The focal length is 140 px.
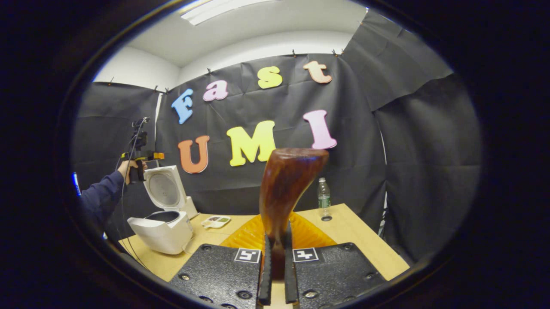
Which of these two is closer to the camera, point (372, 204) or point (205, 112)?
point (372, 204)

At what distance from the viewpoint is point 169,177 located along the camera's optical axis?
48.1cm

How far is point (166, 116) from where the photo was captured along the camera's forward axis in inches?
34.66

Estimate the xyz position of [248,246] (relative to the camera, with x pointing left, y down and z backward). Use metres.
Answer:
(0.019, 0.070, -0.076)

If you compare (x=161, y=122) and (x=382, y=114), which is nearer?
(x=382, y=114)

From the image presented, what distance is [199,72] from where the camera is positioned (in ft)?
3.897

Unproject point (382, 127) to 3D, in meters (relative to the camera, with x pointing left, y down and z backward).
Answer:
(-0.732, -0.232, -0.723)

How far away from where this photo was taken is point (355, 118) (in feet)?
2.691

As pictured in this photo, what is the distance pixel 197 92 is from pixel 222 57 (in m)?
0.677

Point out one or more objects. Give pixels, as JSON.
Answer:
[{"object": "upright wooden spoon", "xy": [288, 189]}, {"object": "open rice cooker", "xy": [161, 223]}]

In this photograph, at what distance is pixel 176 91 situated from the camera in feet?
2.963

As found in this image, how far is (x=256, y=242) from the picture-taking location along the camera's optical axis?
0.082 meters

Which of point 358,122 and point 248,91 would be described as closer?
point 358,122

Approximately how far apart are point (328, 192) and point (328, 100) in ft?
2.298

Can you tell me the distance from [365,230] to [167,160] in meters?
1.348

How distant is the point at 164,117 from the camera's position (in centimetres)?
87.7

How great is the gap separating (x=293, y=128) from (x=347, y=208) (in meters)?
0.663

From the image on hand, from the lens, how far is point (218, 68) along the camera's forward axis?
1065 mm
